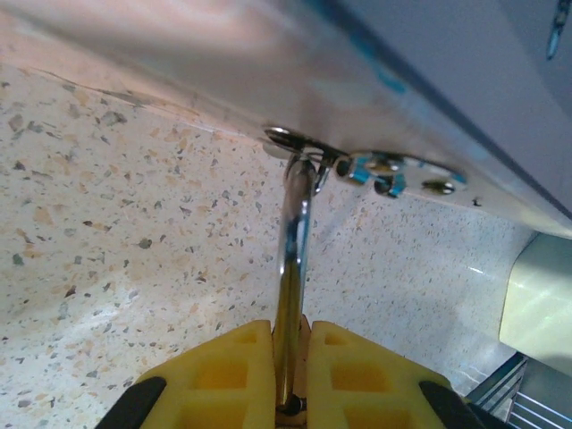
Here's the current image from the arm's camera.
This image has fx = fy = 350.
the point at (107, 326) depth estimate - 4 inches
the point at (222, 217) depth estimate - 5 inches
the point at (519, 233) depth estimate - 14 inches
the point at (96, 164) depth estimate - 4 inches
